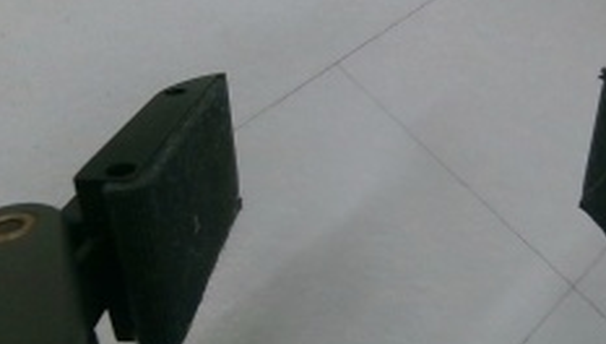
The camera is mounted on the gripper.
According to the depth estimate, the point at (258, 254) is 6 inches from the camera.
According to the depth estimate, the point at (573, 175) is 6 inches from the camera.
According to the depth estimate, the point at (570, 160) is 6 inches from the camera.
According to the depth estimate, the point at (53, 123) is 6 inches from the camera.
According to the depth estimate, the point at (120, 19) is 7 inches from the camera.
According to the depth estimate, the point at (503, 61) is 7 inches from the camera.
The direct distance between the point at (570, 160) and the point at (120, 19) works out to 6 inches.
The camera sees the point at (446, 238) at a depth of 6 inches.
